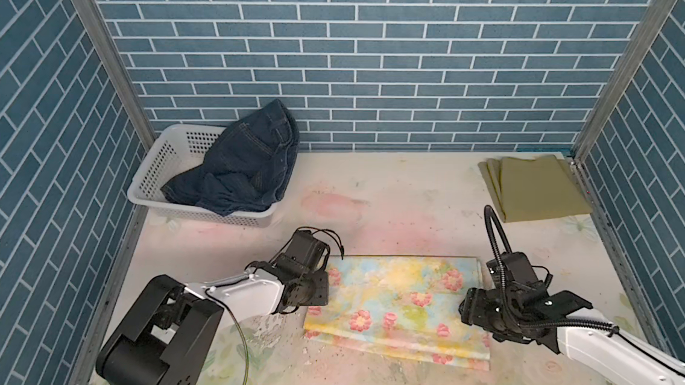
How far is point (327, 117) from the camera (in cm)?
119.7
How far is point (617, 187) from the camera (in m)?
1.120
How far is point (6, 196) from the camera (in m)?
0.725
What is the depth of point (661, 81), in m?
0.953
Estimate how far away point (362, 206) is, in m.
1.128
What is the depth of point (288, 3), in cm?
94.8
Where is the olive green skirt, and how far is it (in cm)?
(546, 187), 114.1 cm
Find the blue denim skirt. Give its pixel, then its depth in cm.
(252, 162), 116.2 cm
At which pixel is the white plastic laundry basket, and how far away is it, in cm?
(179, 144), 117.0 cm
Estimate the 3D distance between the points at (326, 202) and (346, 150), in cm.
21.3
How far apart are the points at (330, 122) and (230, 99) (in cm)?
26.8
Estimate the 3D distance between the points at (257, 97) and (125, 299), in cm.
57.0
